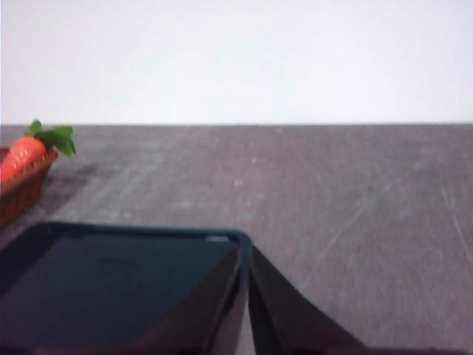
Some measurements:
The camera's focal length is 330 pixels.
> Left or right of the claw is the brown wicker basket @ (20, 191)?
Left
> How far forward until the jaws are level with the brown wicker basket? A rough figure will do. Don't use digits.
Two hundred sixty-nine millimetres
